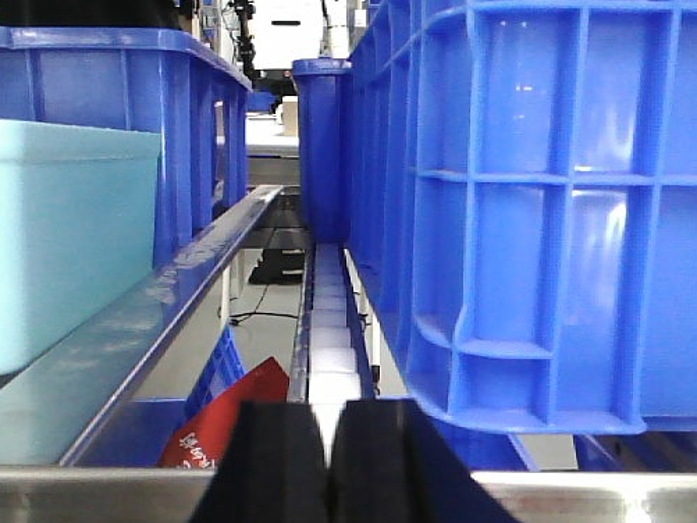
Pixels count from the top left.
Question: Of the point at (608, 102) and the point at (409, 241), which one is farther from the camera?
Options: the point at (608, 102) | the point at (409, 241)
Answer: the point at (409, 241)

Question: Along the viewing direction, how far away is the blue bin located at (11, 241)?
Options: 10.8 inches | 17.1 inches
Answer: 10.8 inches

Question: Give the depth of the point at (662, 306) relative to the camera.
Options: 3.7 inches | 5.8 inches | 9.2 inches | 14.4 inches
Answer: 9.2 inches

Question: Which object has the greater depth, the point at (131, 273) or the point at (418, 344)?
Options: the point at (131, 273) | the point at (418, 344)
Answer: the point at (131, 273)

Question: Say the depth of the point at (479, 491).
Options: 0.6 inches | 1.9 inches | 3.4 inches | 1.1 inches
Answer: 3.4 inches

